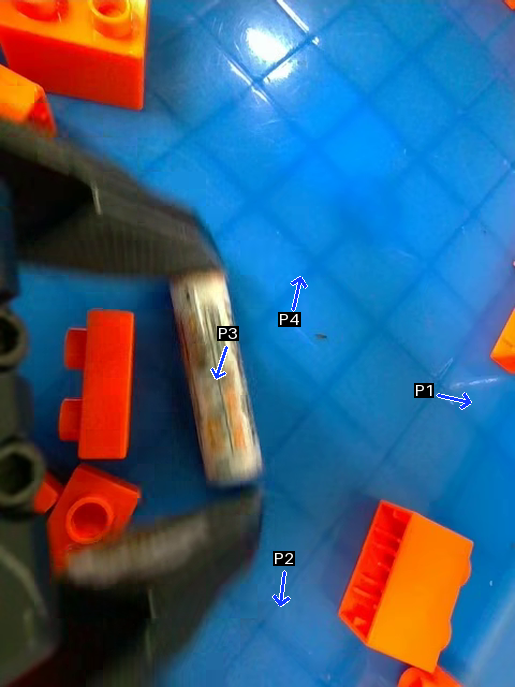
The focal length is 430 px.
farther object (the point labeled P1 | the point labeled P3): point labeled P1
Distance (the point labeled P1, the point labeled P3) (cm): 8.4
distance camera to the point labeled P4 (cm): 12.5
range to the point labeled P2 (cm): 11.1
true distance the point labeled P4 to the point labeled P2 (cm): 8.9
